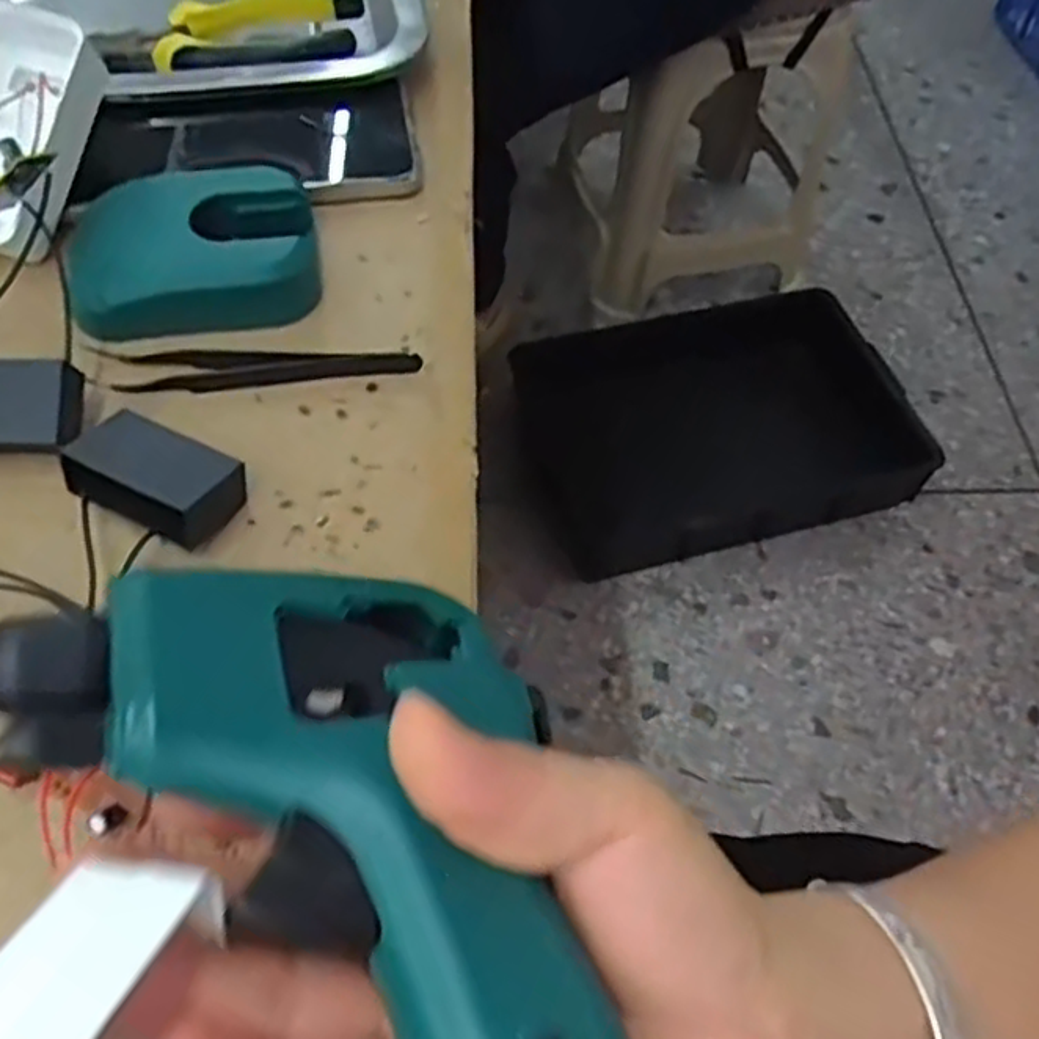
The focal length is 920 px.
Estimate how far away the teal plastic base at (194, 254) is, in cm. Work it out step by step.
Opposite edges: (65, 262), (317, 237)
True size parallel to the image plane ≈ 9.7 cm
Apparent size = √((317 − 65)² + (262 − 237)²) = 253 px
Distance = focal length × true size ÷ apparent size = 920 × 9.7 ÷ 253 = 35.3 cm
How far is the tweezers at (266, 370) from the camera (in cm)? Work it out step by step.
Opposite edges: (116, 359), (422, 359)
True size parallel to the image plane ≈ 11.0 cm
Apparent size = 422 − 116 = 306 px
Distance = focal length × true size ÷ apparent size = 920 × 11.0 ÷ 306 = 33.1 cm
